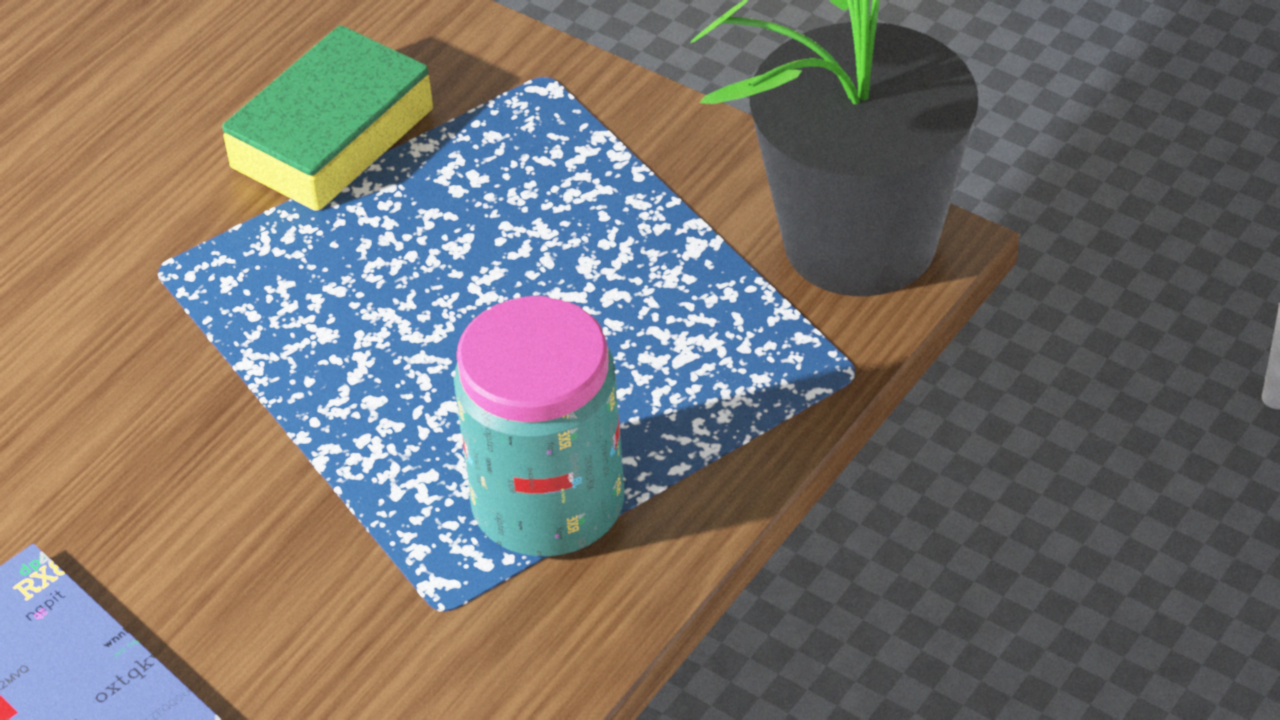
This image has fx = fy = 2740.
the sponge at pixel 328,117 camera depth	5 feet
depth to the jar at pixel 540,426	4 feet
point 666,38 observed depth	10 feet
